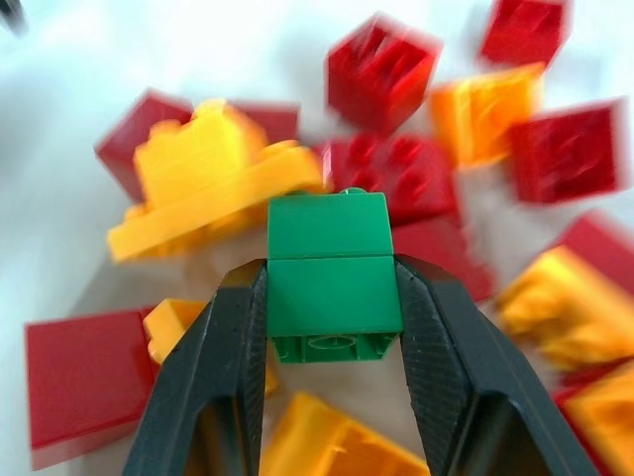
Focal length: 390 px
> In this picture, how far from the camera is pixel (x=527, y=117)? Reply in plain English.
The estimated depth of pixel (x=527, y=117) from the camera is 12.6 cm.
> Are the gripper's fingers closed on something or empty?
They are closed on a green toy brick.
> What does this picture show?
Two dark gripper fingers are around a green toy brick, with red and yellow-orange toy bricks scattered on a pale surface behind it.
